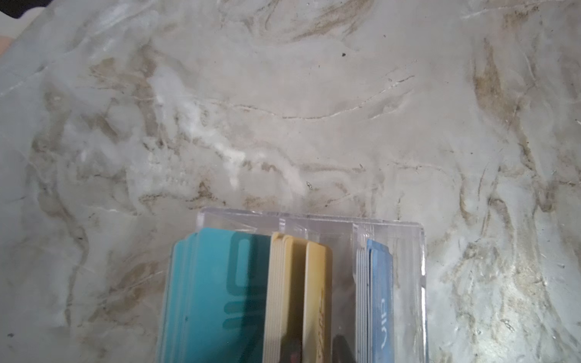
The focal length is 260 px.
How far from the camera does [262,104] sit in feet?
0.639

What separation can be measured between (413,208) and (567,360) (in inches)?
4.80

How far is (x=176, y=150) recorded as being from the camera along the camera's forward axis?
191mm

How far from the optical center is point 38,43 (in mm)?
226

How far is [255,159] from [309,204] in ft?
0.157

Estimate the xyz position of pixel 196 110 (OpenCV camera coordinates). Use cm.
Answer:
(-6.6, -4.6, 19.8)

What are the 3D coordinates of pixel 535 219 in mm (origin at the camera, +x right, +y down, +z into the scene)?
(161, 23, 153)

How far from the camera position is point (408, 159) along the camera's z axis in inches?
6.80

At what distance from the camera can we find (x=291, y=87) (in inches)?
7.74

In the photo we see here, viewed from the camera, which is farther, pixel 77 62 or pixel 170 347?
pixel 77 62

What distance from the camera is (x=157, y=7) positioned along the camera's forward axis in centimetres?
22.6

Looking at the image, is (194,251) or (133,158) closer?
(194,251)

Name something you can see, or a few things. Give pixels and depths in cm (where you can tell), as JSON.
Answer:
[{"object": "single gold card", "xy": [317, 284], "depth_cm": 10.8}, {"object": "clear tiered box", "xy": [311, 218]}]

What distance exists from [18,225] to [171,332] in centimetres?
16.9

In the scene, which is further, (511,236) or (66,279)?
(66,279)

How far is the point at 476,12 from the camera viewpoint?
0.656 ft

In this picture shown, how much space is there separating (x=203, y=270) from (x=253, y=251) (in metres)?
0.022

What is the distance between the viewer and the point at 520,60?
0.608 feet
